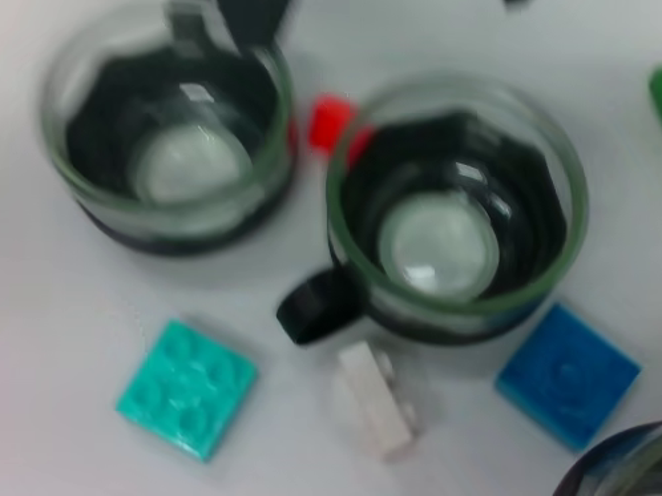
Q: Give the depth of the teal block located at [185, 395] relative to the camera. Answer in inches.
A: 9.5 inches.
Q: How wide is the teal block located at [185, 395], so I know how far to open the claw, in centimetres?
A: 3.1 centimetres.
